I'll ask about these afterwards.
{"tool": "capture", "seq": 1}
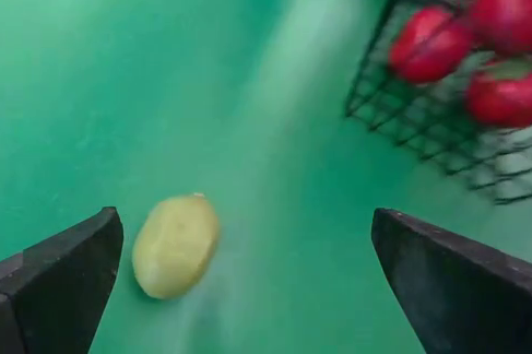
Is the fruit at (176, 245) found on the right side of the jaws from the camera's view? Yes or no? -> No.
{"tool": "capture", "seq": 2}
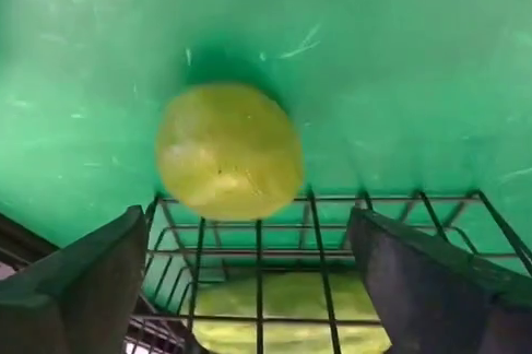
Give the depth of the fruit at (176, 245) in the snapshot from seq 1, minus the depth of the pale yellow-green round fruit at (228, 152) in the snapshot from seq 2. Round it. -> 7 centimeters.
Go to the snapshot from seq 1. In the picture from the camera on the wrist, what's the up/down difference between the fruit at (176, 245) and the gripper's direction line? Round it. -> 5 centimeters down.
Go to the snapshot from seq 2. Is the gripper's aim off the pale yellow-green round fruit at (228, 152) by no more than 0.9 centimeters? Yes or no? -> No.
